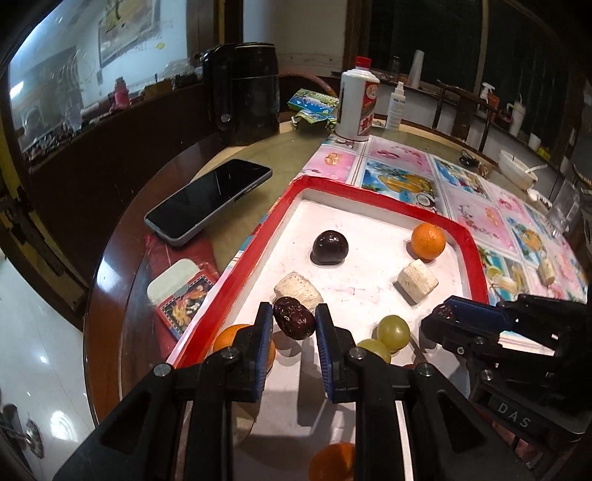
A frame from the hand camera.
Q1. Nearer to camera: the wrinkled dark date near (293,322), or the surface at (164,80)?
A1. wrinkled dark date near (293,322)

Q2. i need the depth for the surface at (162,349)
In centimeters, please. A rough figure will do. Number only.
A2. 14

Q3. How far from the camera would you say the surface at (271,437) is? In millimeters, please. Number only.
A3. 101

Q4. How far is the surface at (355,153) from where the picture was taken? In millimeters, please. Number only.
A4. 371

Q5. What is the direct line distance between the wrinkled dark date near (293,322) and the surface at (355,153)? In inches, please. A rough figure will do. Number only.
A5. 14

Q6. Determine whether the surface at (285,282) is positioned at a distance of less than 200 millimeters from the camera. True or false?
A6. True

